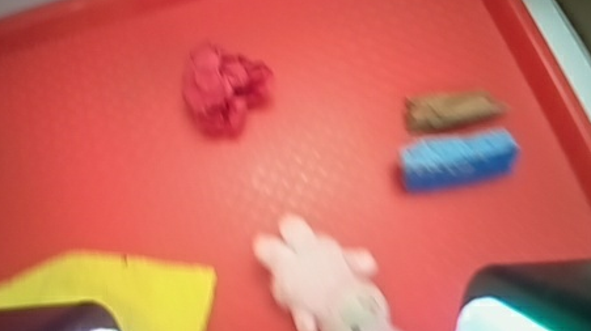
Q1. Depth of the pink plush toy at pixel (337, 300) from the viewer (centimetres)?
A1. About 24.1 centimetres.

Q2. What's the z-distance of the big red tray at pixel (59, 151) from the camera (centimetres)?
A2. 27.7 centimetres.

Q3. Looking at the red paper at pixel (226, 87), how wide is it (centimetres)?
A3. Best guess: 5.2 centimetres.

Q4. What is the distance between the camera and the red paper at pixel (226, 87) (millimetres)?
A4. Close to 274 millimetres.

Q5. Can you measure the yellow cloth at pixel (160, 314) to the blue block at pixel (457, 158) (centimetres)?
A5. The distance is about 20.2 centimetres.

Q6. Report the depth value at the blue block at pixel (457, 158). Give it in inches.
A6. Maybe 10.5 inches.

